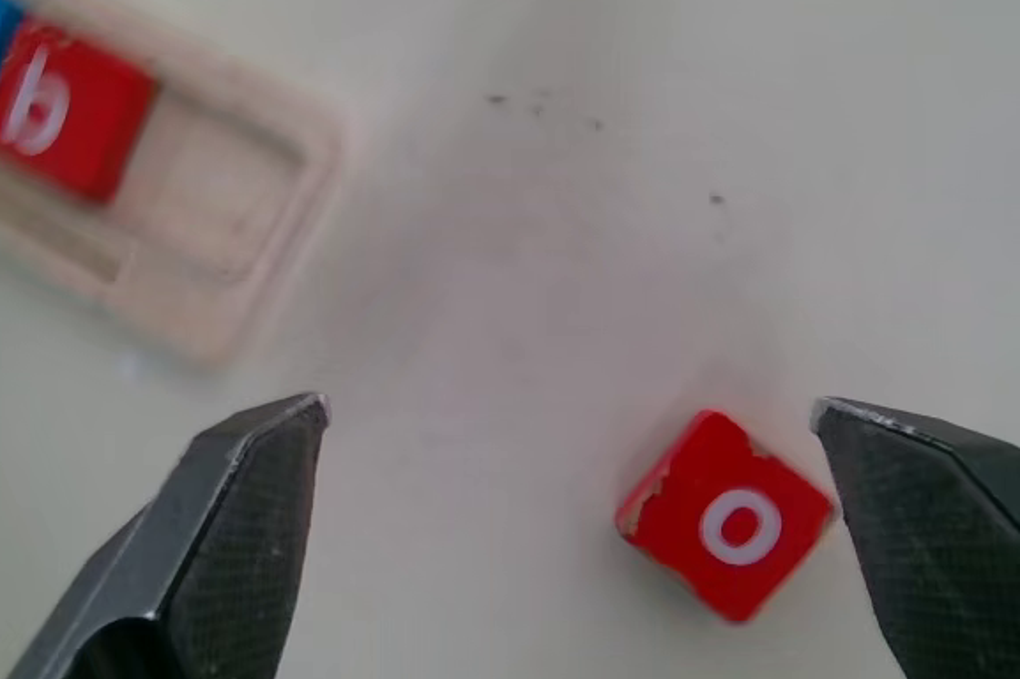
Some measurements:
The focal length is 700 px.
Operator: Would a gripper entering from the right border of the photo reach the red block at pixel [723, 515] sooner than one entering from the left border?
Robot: yes
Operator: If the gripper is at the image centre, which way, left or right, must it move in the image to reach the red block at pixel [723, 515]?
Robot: right
